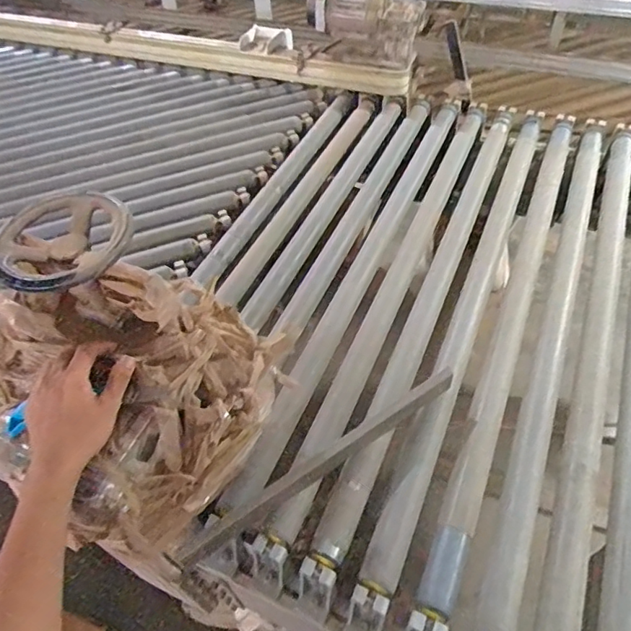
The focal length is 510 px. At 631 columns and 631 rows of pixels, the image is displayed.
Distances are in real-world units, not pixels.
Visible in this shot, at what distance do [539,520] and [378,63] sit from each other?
126.7cm

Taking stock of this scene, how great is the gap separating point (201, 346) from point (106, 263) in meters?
0.162

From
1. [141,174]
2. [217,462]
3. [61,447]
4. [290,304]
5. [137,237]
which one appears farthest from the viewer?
[141,174]

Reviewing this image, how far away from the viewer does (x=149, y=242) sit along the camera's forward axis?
130.7 cm

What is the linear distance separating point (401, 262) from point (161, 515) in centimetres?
72.7

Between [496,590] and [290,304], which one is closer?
[496,590]

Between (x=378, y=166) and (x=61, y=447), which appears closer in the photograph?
(x=61, y=447)

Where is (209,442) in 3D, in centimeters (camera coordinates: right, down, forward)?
(-12.9, 15.3, 62.2)

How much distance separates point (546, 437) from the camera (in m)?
0.834

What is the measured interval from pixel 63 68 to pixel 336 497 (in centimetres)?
195.5

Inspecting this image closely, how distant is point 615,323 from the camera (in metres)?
0.996

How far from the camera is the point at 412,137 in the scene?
4.695 feet

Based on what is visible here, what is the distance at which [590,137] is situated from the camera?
53.49 inches

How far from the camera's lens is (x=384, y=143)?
1.432 meters

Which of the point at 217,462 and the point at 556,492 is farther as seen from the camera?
the point at 556,492

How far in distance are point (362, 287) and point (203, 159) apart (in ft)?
2.160

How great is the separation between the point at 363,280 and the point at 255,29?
993mm

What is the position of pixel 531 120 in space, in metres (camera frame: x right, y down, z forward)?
(0.616, -0.558, 1.458)

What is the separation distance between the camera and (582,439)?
83.1 cm

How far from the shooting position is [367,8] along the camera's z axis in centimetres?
140.0

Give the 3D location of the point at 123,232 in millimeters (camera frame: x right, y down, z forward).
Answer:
(-215, -93, 569)

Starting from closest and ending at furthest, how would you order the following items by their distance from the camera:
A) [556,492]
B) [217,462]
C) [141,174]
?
[217,462]
[556,492]
[141,174]

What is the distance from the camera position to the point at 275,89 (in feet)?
5.441
